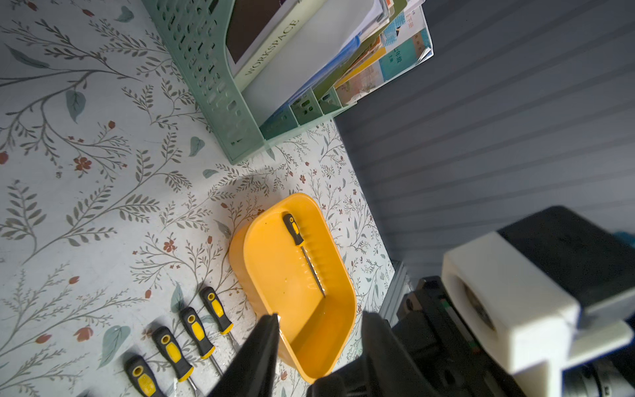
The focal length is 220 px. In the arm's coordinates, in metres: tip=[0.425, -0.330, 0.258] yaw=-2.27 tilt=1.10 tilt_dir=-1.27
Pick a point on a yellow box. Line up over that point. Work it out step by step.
Yellow box: pixel (268, 262)
Spot straight below the gripper: (163, 305)
Offset right in the picture ≈ 0.130 m
Offset up in the picture ≈ 0.053 m
Picture right, in the arm's axes = (cos(yaw), sin(yaw)) = (cos(-2.27), sin(-2.27)) = (-0.644, -0.765)
Picture up, in the arm's axes = (-sin(yaw), cos(yaw)) = (0.765, -0.644)
Move = offset right × picture right + offset up × picture up = 0.130 × (-0.644, -0.765) + 0.053 × (0.765, -0.644) = (-0.043, -0.134) m
New position = tip + move = (0.425, -0.330) + (-0.043, -0.134) = (0.382, -0.464) m
Length of the move = √((-0.043)² + (-0.134)²) = 0.141 m
Lined up before moving (within 0.02 m)? 0.141 ≥ 0.02, so no
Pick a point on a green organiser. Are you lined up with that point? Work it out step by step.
Green organiser: pixel (192, 22)
Spot straight below the gripper: (163, 305)
Offset right in the picture ≈ -0.052 m, ignoring height (the point only appears right of the landing spot because of the viewpoint)
Offset up in the picture ≈ 0.289 m
Picture right, in the arm's axes = (cos(yaw), sin(yaw)) = (cos(-2.27), sin(-2.27)) = (-0.644, -0.765)
Picture up, in the arm's axes = (-sin(yaw), cos(yaw)) = (0.765, -0.644)
Move = offset right × picture right + offset up × picture up = -0.052 × (-0.644, -0.765) + 0.289 × (0.765, -0.644) = (0.255, -0.146) m
New position = tip + move = (0.425, -0.330) + (0.255, -0.146) = (0.680, -0.476) m
Length of the move = √(0.255² + (-0.146)²) = 0.294 m
Lined up (within 0.02 m)? 0.294 ≥ 0.02, so no
